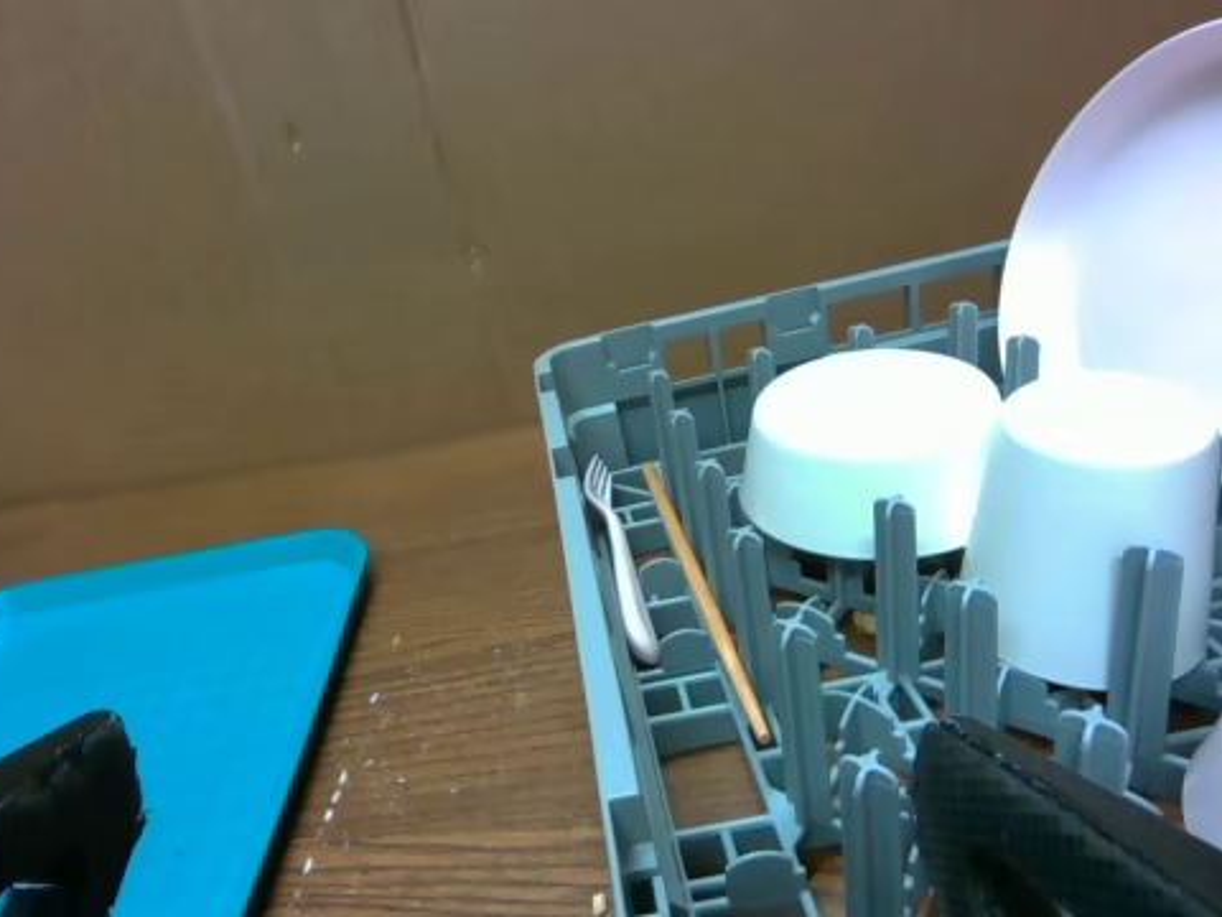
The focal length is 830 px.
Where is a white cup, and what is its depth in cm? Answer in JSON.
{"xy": [1101, 485], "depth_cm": 24.2}
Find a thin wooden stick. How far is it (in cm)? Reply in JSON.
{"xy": [653, 480], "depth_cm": 47.8}
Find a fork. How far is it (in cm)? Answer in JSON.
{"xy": [630, 582], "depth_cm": 37.9}
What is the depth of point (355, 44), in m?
0.547
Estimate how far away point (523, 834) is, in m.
0.308
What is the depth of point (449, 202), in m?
0.584
